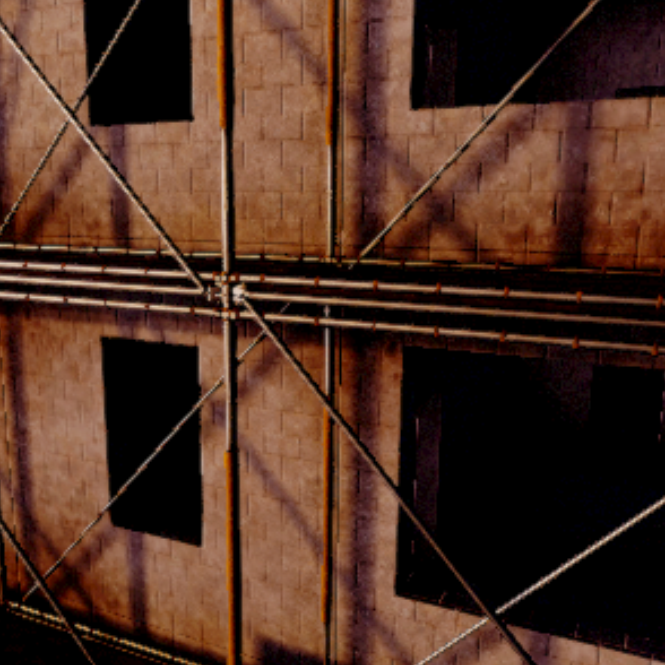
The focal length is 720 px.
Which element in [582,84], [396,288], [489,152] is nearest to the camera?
[396,288]

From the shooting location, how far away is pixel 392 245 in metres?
5.73

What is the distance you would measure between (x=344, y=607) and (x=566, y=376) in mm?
8065

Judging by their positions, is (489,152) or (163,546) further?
(163,546)

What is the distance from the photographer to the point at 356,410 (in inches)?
239

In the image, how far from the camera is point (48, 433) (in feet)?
25.0

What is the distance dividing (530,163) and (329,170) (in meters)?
1.47

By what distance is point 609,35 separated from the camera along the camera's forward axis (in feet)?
39.6

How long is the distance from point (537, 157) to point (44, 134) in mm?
4664

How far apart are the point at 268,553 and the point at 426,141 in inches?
154

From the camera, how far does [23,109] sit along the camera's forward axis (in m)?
7.04

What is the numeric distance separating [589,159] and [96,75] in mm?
4232

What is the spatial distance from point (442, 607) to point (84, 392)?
404 centimetres

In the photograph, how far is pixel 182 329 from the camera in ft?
21.9

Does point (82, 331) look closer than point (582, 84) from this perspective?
Yes

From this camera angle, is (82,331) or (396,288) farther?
(82,331)

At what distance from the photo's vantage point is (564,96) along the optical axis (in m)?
12.5

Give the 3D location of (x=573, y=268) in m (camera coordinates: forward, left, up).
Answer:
(4.98, -1.62, 0.43)

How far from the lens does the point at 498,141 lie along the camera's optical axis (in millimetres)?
5283

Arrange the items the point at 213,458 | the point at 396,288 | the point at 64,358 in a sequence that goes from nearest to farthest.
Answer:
the point at 396,288
the point at 213,458
the point at 64,358

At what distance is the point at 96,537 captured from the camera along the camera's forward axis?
24.8 ft

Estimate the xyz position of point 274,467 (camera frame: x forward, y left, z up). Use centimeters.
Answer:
(650, 53, -122)

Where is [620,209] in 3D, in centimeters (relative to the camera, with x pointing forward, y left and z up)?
(503, -195, 83)
